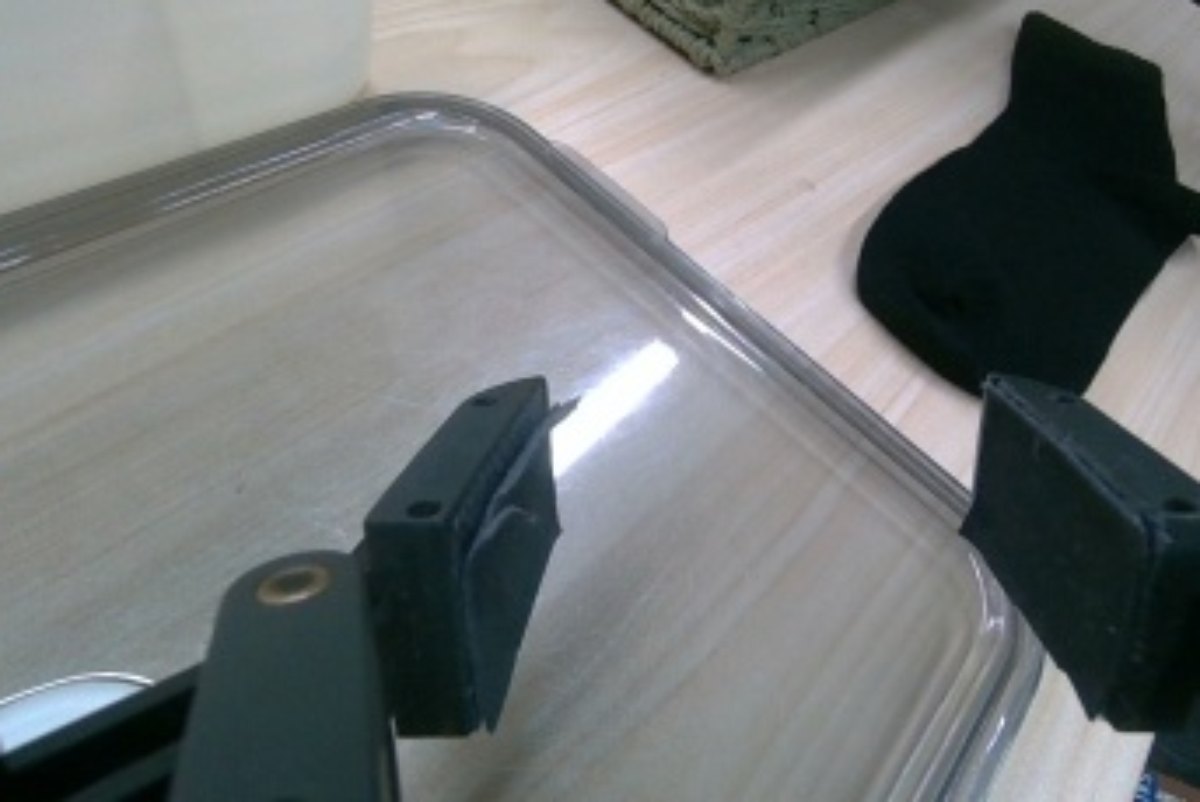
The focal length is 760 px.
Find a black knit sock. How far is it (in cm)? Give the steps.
Pixel: (1019, 243)
Opposite edges: (957, 151), (1141, 290)
Size in pixels = sqrt((1141 - 957)^2 + (290 - 151)^2) = 231 px
True size ≈ 7.8 cm
Depth = focal length * true size / size in pixels = 760 * 7.8 / 231 = 25.7 cm
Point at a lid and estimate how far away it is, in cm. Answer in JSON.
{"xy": [236, 320], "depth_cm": 15.4}
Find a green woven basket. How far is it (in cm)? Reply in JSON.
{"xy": [736, 12], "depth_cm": 23.9}
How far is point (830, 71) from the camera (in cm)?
28.2
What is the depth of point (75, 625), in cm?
11.6
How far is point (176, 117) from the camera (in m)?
0.16
